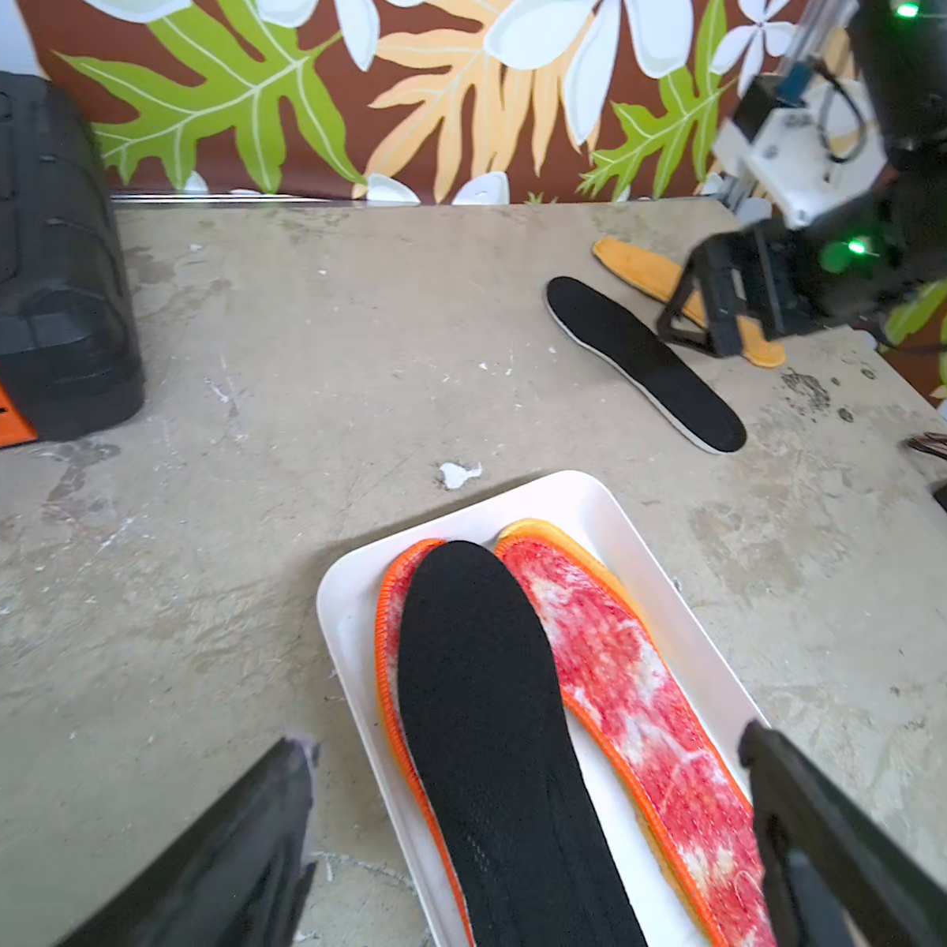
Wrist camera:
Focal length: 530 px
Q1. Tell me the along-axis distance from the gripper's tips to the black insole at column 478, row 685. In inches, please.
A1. 5.0

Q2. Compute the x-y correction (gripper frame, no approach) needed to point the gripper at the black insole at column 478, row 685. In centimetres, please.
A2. left 3.0, down 12.2

